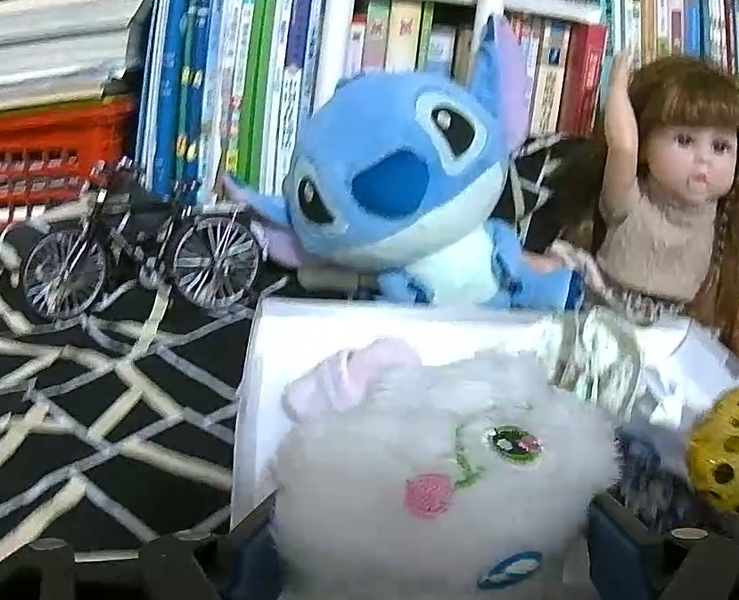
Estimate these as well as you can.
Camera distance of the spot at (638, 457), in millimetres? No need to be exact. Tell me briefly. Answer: It's roughly 280 millimeters from the lens.
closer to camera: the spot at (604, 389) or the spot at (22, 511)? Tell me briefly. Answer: Looks like the spot at (22, 511).
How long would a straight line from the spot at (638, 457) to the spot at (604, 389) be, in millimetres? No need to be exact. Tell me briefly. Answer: About 38 millimeters.
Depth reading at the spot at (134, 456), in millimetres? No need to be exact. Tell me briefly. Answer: That's 302 millimeters.
